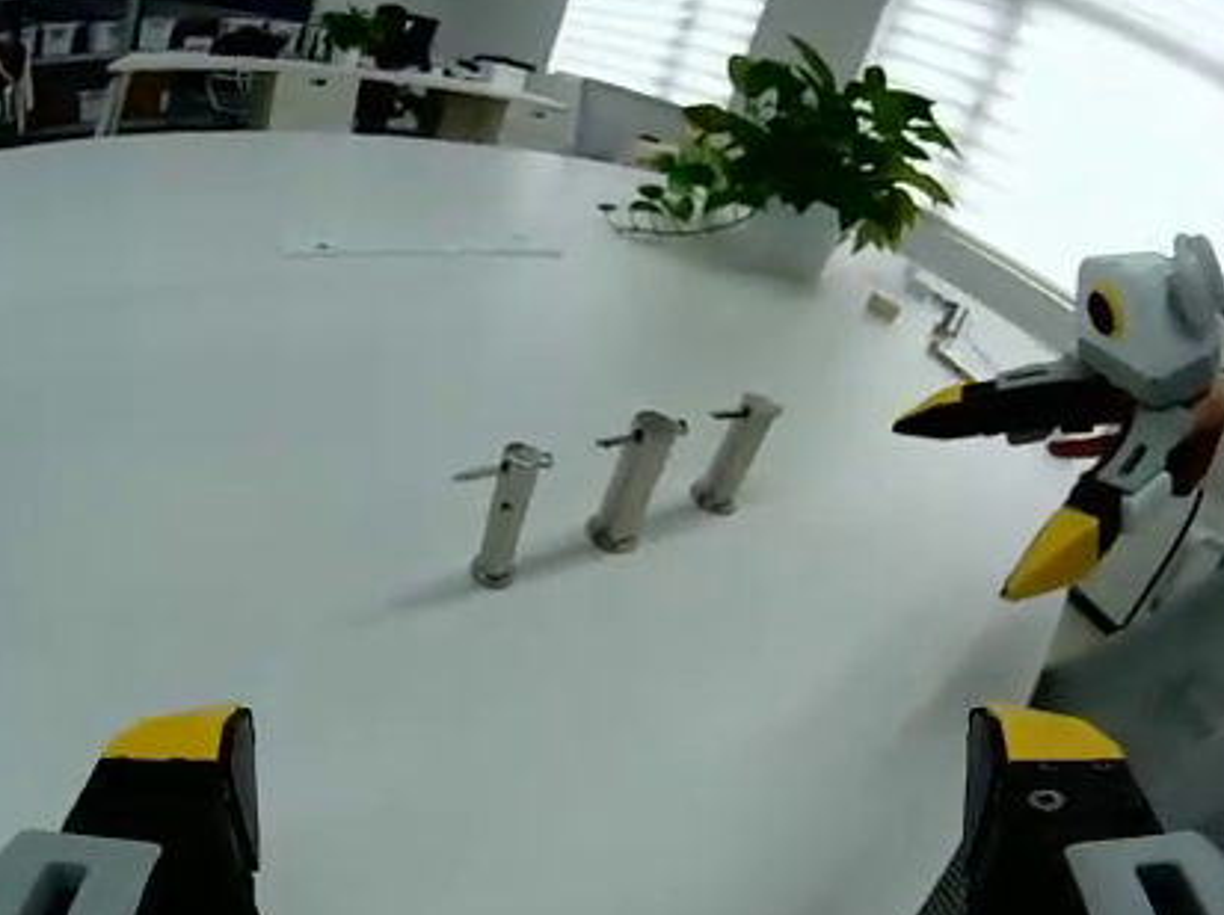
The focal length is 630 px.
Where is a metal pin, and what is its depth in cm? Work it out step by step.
Position in the image: (715, 493)
Edge pixels: (700, 507), (757, 393)
Apparent size = √((757 − 700)² + (507 − 393)²) = 127 px
Real size ≈ 6.9 cm
Distance = focal length × real size ÷ apparent size = 630 × 6.9 ÷ 127 = 34.2 cm
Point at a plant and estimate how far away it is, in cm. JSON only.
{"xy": [813, 137], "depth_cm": 74.9}
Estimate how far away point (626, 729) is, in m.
0.21
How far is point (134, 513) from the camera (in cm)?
21.0
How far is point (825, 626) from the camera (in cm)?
28.5
